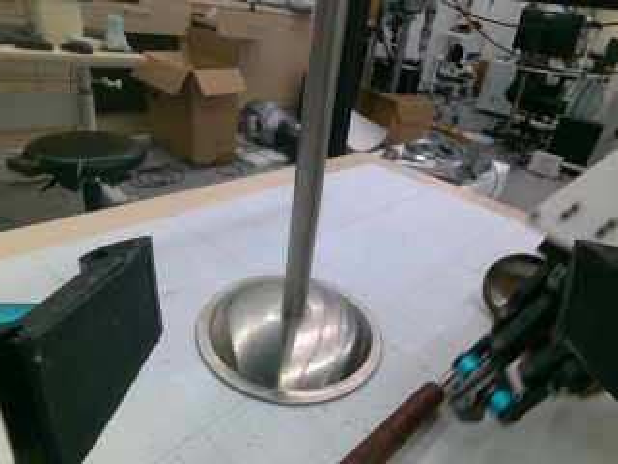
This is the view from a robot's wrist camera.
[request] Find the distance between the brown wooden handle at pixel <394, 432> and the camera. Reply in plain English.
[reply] It's 25.5 cm away.
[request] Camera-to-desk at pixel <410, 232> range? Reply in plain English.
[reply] Somewhere near 54.0 cm.
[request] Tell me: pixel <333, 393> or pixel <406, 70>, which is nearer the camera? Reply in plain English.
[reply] Pixel <333, 393> is closest.
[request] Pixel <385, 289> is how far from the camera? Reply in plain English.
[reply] I'd estimate 41.7 cm.
